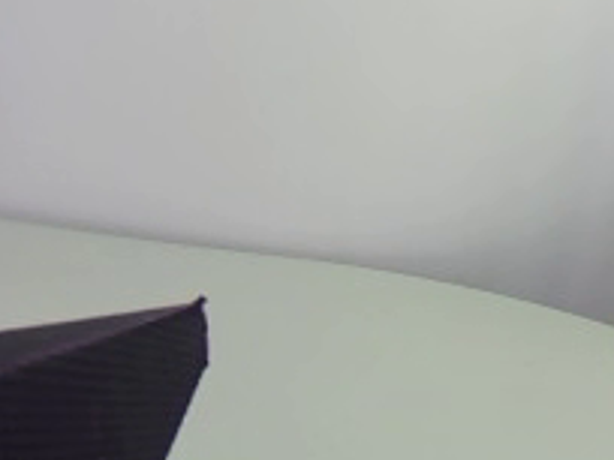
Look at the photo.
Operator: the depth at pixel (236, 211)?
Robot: 822 millimetres
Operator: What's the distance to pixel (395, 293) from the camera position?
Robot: 761 millimetres
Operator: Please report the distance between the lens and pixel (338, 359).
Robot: 584 millimetres
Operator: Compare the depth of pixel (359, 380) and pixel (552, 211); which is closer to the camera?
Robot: pixel (359, 380)
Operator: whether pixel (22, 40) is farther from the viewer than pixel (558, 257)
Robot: no
